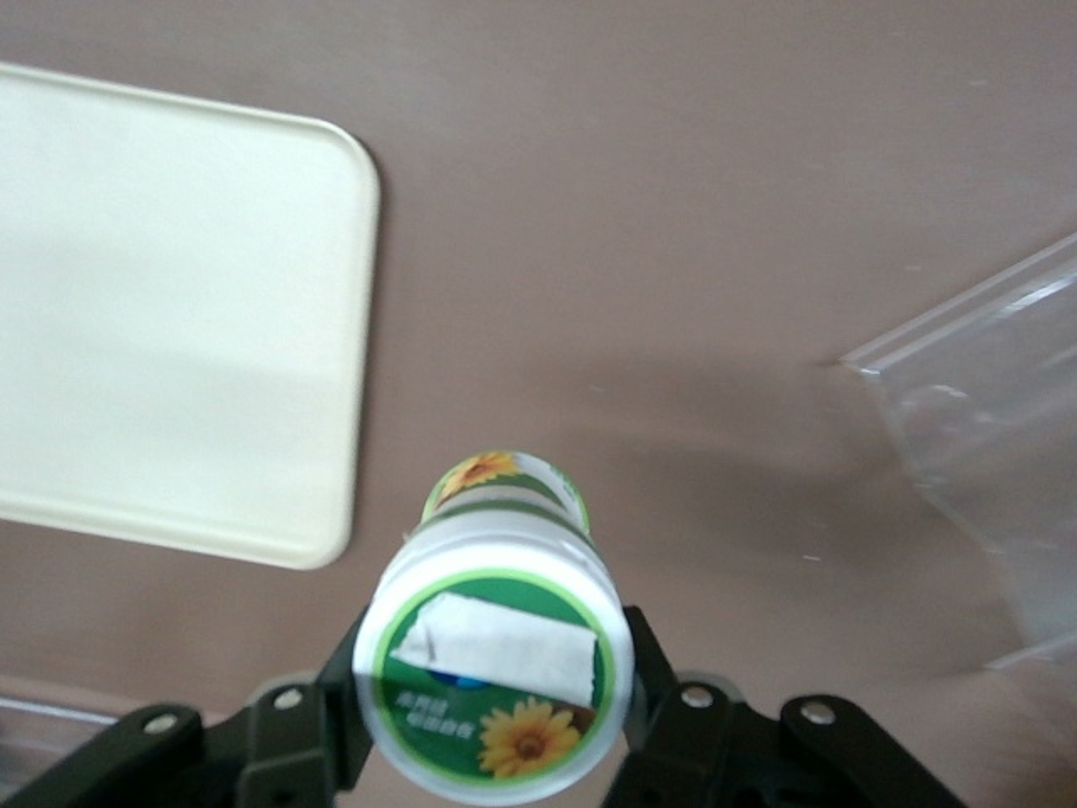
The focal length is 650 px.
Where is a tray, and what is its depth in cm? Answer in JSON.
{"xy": [170, 287], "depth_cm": 37.5}
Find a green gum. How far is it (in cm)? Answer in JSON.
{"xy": [493, 675], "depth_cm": 12.2}
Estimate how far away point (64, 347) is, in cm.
38.8
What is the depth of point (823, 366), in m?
0.373
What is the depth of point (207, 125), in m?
0.350
